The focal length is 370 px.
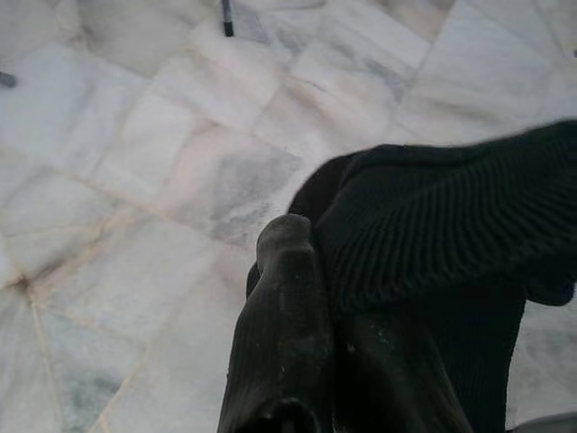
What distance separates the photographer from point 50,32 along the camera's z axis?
0.832m

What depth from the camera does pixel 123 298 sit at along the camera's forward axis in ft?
2.071

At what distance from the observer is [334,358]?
5.5cm

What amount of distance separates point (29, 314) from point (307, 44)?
0.795 meters

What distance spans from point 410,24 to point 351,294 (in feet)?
3.485

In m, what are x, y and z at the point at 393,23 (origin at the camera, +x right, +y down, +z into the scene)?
(0.255, -0.503, 0.940)

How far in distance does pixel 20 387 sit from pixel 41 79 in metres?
0.616

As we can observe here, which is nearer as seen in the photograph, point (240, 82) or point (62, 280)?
point (62, 280)

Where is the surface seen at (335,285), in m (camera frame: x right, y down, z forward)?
(0.007, 0.012, 0.063)

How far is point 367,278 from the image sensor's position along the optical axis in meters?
0.062

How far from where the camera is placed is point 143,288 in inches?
25.20

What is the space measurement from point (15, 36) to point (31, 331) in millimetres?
667

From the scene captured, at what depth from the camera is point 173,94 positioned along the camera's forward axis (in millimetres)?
792

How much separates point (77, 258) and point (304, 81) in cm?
59.3

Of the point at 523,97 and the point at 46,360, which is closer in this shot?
the point at 46,360

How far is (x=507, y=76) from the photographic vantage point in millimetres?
917

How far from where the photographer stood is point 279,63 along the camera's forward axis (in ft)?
2.791

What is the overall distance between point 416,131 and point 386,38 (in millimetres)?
275

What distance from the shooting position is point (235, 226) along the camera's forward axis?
0.697m

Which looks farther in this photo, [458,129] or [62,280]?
[458,129]

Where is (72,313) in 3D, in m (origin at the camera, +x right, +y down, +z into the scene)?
(-0.374, 0.160, 0.614)
